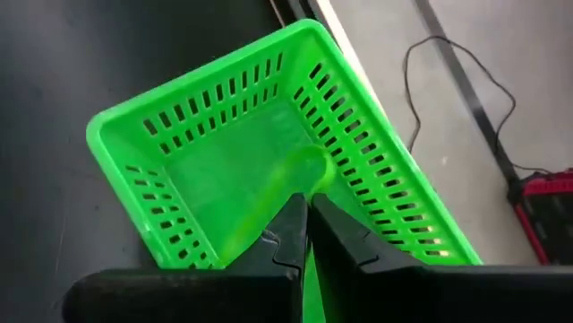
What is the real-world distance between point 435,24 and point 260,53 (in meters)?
1.37

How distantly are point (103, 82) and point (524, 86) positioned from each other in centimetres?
161.0

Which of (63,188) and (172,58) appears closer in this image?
(63,188)

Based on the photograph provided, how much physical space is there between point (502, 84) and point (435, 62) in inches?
13.68

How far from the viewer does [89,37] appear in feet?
0.65

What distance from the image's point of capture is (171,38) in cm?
21.2

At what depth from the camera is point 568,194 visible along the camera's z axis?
0.91 metres

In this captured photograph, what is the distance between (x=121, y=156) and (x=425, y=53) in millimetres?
1281

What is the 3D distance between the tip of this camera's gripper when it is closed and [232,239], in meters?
0.08

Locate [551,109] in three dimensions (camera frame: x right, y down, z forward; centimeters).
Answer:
(117.7, -23.1, 126.9)

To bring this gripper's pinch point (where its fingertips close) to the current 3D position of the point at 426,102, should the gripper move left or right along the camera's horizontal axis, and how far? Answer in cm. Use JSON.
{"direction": "right", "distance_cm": 52.2}

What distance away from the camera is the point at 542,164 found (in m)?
1.18

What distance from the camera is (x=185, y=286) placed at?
0.03 meters

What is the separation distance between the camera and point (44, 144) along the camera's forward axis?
0.18 m

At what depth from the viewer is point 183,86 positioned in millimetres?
126

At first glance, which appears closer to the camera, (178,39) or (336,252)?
(336,252)

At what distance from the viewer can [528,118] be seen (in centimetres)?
122.3

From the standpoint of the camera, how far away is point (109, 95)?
0.19 m

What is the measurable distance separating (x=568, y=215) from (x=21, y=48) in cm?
133.2

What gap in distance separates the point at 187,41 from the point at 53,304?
0.18 meters

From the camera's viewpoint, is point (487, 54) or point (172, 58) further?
point (487, 54)

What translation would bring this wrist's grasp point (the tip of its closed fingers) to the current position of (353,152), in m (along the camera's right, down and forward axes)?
(0.028, -0.024, 0.058)

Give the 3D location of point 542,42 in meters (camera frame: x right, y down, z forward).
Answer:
(1.210, -0.564, 1.356)

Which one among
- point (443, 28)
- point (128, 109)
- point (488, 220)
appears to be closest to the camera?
point (128, 109)

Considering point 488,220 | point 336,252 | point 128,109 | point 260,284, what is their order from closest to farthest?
point 260,284 < point 336,252 < point 128,109 < point 488,220

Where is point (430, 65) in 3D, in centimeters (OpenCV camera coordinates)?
(57.1, -38.0, 113.9)

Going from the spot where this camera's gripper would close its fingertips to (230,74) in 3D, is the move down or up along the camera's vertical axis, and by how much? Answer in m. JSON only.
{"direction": "up", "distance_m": 0.061}
